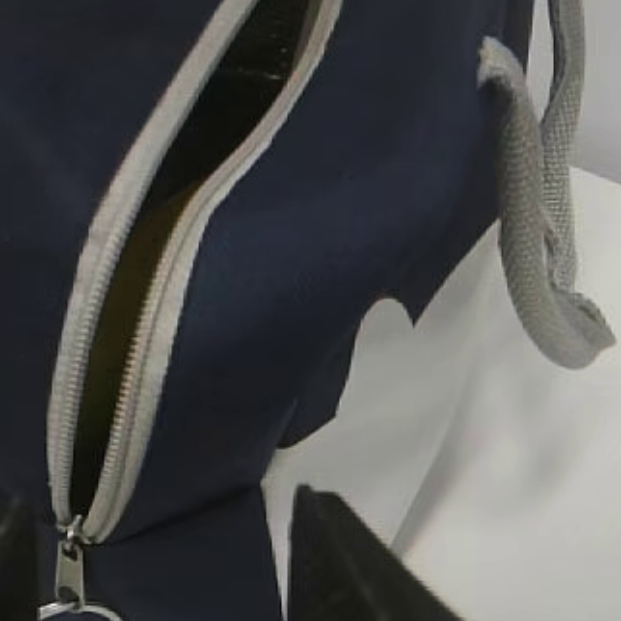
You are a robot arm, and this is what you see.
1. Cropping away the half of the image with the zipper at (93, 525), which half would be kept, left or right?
right
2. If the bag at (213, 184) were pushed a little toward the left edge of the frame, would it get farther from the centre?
yes
